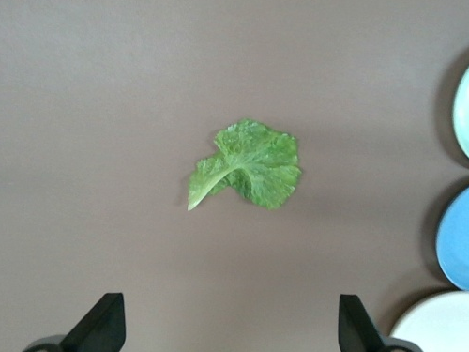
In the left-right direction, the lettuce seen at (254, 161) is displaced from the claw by 1.0 centimetres to the right.
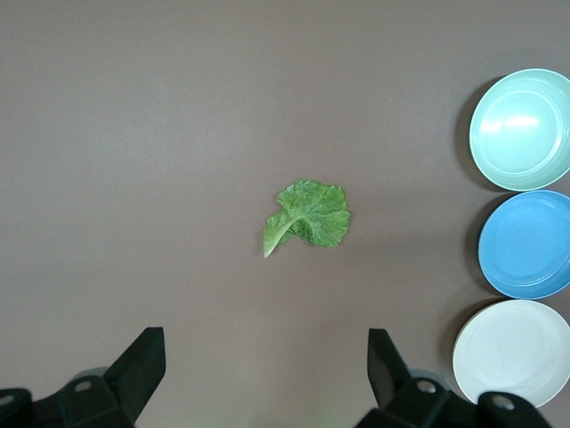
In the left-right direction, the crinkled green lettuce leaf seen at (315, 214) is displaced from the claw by 5.8 centimetres to the right.
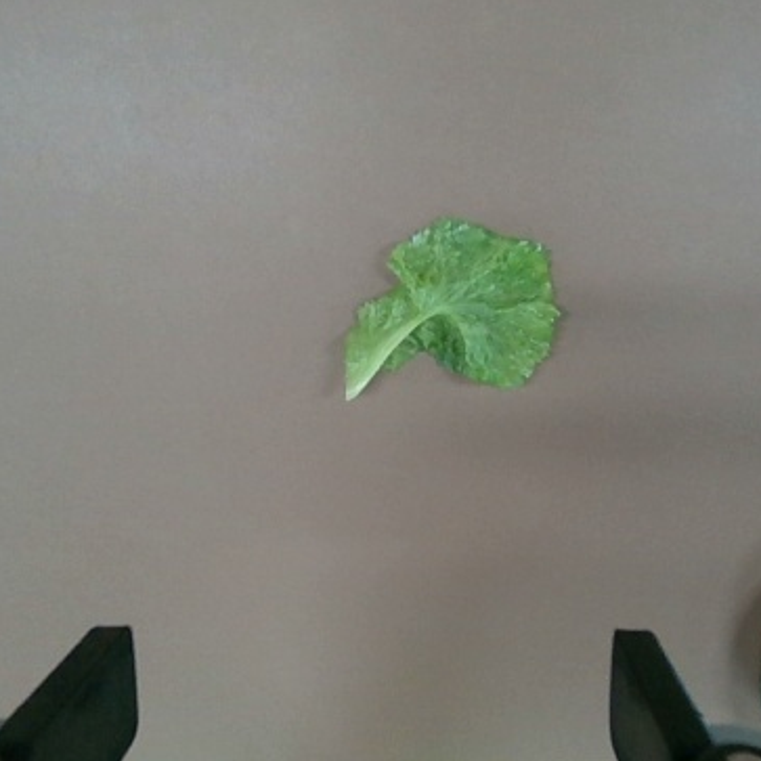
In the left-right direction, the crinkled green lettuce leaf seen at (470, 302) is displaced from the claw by 4.3 centimetres to the right.
